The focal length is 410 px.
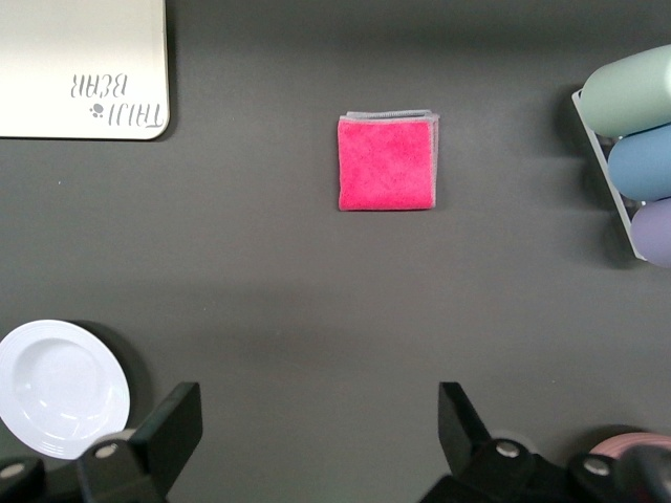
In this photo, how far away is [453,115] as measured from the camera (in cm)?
50.1

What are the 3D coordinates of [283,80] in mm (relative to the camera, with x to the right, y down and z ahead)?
(-71, -221, 518)

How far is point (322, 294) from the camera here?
0.559m

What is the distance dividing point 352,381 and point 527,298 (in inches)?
10.36

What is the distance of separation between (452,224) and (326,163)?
18.1 centimetres

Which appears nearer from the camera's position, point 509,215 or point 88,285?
point 509,215

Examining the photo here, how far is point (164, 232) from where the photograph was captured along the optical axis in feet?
1.873

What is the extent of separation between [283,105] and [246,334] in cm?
32.0

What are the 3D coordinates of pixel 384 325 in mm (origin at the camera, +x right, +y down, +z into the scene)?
(62, 99, 556)

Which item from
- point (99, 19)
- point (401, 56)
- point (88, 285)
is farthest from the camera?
point (88, 285)

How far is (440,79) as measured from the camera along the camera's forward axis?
496 mm

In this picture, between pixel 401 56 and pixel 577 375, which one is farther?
pixel 577 375

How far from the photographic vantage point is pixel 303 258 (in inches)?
21.78

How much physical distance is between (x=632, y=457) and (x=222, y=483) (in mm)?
652

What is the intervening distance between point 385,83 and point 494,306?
1.051 feet

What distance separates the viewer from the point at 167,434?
125mm

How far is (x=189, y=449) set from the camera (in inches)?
5.56

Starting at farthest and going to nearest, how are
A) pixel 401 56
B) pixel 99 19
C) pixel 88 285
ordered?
1. pixel 88 285
2. pixel 99 19
3. pixel 401 56

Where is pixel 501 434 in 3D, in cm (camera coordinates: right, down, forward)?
(22.7, 25.3, 56.1)

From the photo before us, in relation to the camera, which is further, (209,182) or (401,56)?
(209,182)

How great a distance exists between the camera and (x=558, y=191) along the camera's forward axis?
50.2cm

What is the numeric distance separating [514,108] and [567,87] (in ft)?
0.213

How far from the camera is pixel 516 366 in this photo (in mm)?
544
